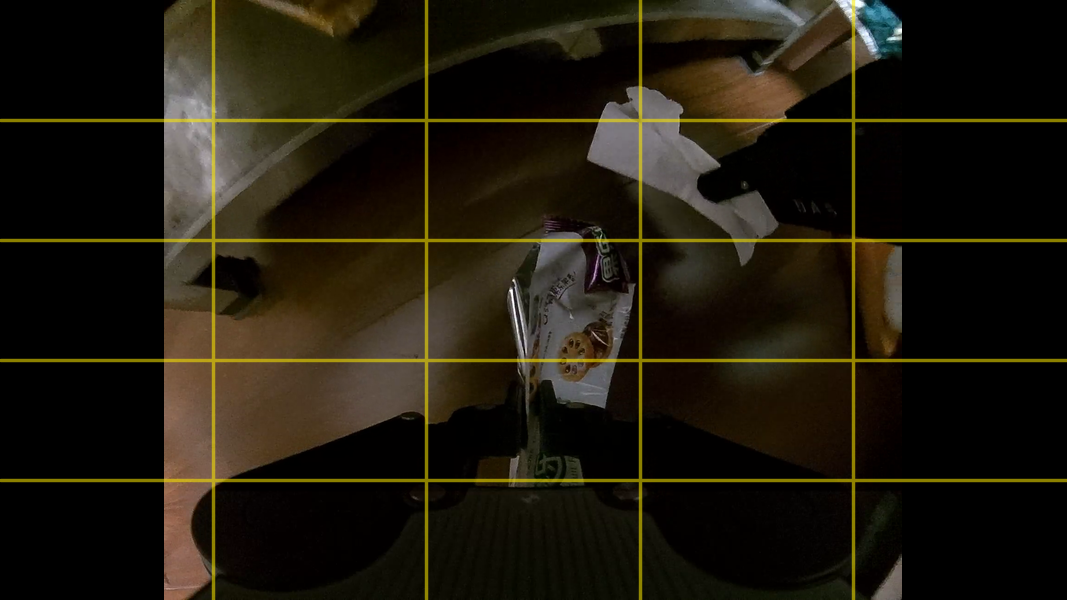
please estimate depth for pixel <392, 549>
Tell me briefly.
The camera is 4.3 cm from pixel <392, 549>.
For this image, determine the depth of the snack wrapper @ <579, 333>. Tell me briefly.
Looks like 15.7 cm.
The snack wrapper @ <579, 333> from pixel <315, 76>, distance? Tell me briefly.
Straight line: 18.0 cm.
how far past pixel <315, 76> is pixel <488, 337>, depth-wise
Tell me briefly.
Roughly 10.7 cm.
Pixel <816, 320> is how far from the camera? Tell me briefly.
Around 26.0 cm.
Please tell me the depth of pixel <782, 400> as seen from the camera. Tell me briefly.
It's 24.7 cm away.
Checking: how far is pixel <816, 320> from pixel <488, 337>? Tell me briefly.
Straight line: 32.0 cm.
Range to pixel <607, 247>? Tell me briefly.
About 14.1 cm.
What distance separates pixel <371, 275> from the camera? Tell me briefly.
21.5 cm, roughly.
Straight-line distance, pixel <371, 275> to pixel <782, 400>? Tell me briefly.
That's roughly 35.7 cm.
